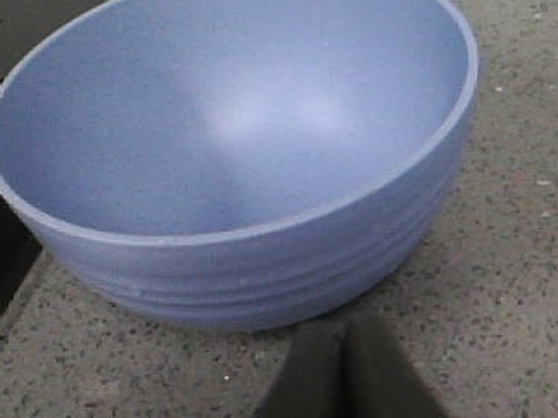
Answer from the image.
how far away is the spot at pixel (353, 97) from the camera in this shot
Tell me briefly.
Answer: Seen from the camera, the spot at pixel (353, 97) lies at a depth of 0.316 m.
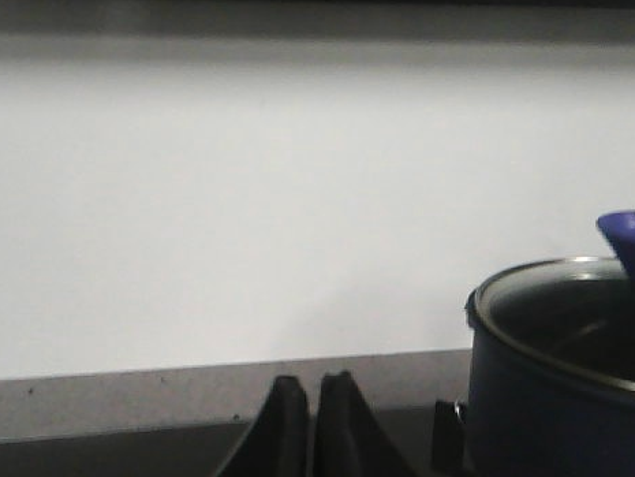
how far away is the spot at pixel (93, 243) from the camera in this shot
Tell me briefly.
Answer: Seen from the camera, the spot at pixel (93, 243) lies at a depth of 0.527 m.
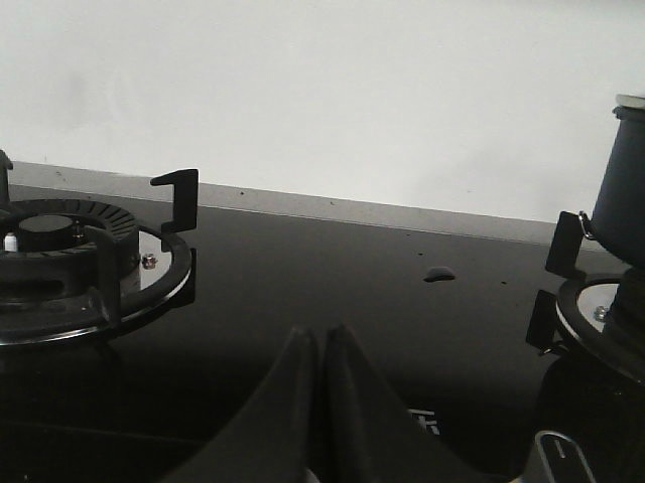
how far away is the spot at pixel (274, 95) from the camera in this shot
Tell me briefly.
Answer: Seen from the camera, the spot at pixel (274, 95) lies at a depth of 0.538 m.
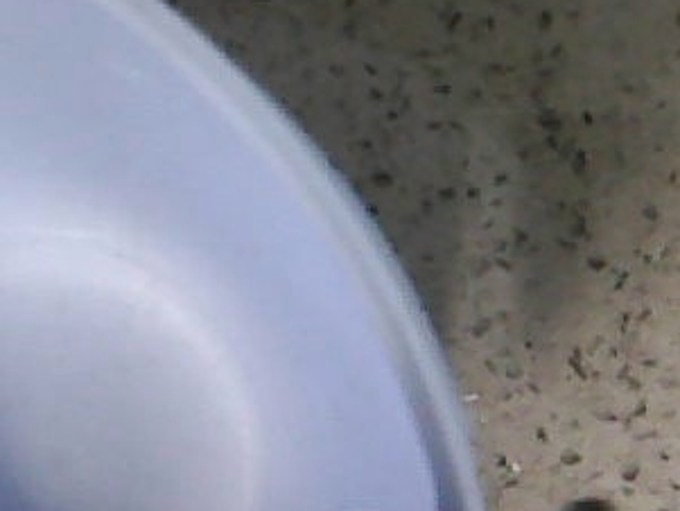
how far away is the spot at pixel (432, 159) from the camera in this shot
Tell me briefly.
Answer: Seen from the camera, the spot at pixel (432, 159) lies at a depth of 0.162 m.
